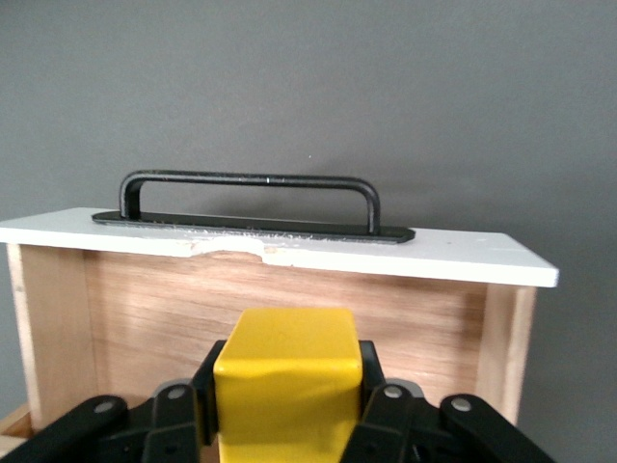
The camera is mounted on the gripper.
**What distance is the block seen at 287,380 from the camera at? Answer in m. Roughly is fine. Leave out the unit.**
0.12

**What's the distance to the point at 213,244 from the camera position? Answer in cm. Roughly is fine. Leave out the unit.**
21

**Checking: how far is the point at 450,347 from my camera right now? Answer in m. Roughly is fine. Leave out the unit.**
0.25

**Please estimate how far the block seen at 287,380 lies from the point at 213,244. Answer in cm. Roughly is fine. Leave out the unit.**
11

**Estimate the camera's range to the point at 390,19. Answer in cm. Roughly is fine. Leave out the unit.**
32

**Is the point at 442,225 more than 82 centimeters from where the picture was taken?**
No.

